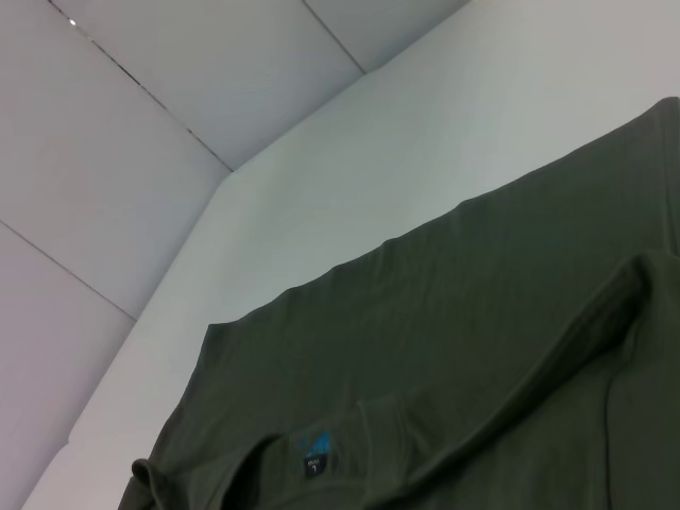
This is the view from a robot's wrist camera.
How far away from the viewer does pixel column 259, row 367 sit in centimeters? Roughly is fine. Tell me briefly.
Answer: Its depth is about 61 cm.
Distance from pixel column 205, row 23 to pixel column 259, row 367 in centimeters? Roughly is fine. Tell me briefly.
Answer: About 68 cm.
Is pixel column 550, row 380 further away from the camera than pixel column 289, row 69? True or false?
Answer: False
Give the depth of pixel column 515, row 494 relative to the camera. (Unit: centimeters) Roughly is fine. Tell me briefly.
Answer: Somewhere near 31 cm.
depth check: pixel column 633, row 483 vs pixel column 205, row 23, which is farther
Tell me briefly.
Answer: pixel column 205, row 23
Camera distance of pixel column 6, row 38 in centimeters? Roughly is fine. Tell me briefly.
Answer: About 105 cm.
Judging from the image, how far is pixel column 633, row 483 from pixel column 550, row 380 in centimeters? Roughly is fine. Tell me briefly.
Answer: Straight line: 7 cm.
